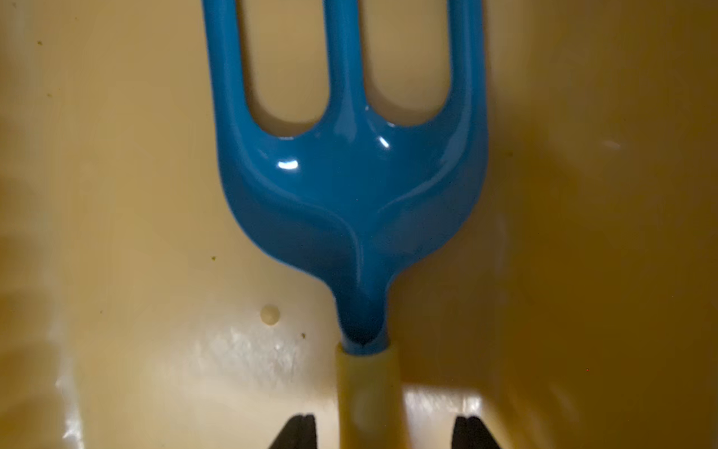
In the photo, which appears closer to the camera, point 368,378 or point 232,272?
point 368,378

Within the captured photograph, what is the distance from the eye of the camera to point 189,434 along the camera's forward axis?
0.128 metres

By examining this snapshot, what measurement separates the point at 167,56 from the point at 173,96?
0.034 feet

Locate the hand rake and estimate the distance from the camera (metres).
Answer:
[352, 182], 0.103 metres

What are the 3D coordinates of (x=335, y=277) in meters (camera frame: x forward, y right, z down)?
(0.104, -0.006, 0.013)

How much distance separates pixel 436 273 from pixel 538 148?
0.138 feet

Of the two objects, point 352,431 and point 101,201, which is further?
point 101,201

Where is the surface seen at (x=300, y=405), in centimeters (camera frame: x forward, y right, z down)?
(12.4, -1.8, 5.4)

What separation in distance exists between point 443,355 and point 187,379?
0.265ft

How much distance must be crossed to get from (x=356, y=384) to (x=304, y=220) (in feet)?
0.138

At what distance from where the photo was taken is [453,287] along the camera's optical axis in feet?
0.358

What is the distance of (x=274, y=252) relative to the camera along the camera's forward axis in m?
0.108

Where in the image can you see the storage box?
[595,152]

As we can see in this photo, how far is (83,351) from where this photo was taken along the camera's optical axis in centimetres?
12.7

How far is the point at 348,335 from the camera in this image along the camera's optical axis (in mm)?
103

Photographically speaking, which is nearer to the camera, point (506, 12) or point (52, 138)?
point (506, 12)

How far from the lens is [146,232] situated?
0.119m

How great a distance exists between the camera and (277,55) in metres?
0.106

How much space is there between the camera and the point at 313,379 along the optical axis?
0.122 meters
